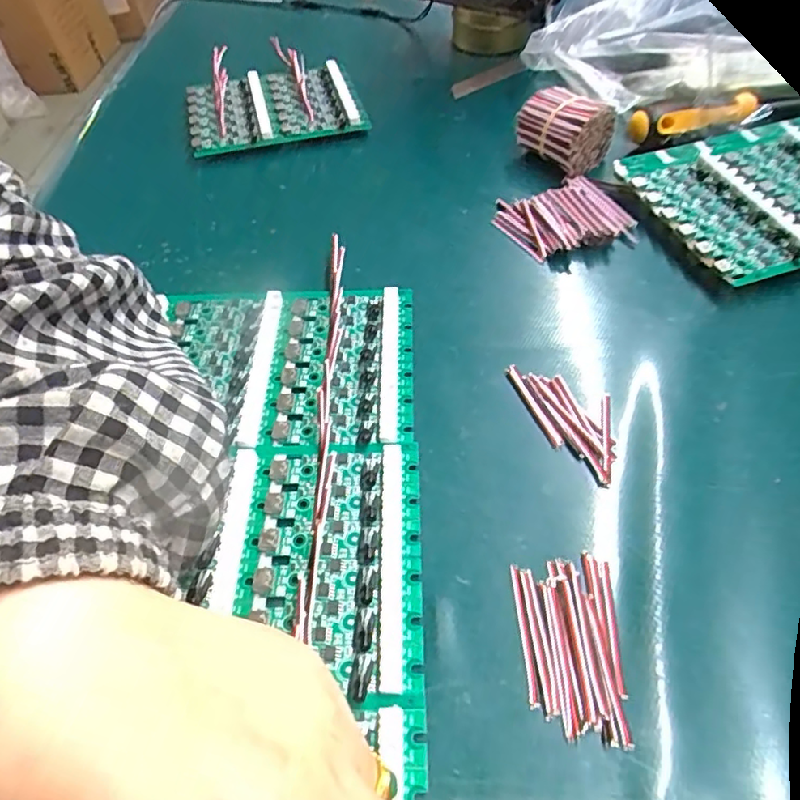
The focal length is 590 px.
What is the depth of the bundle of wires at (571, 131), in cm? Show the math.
Edges: (526, 100), (606, 153)
Physical size across the view ≈ 6.2 cm
Size in the image = sqrt((606 - 526)^2 + (153 - 100)^2) = 96 px
Depth = focal length * physical size / size in the image = 590 * 6.2 / 96 = 38.1 cm
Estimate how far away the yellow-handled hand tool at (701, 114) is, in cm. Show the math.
Edges: (626, 131), (760, 102)
Physical size across the view ≈ 8.8 cm
Size in the image = sqrt((760 - 626)^2 + (131 - 102)^2) = 137 px
Depth = focal length * physical size / size in the image = 590 * 8.8 / 137 = 37.9 cm
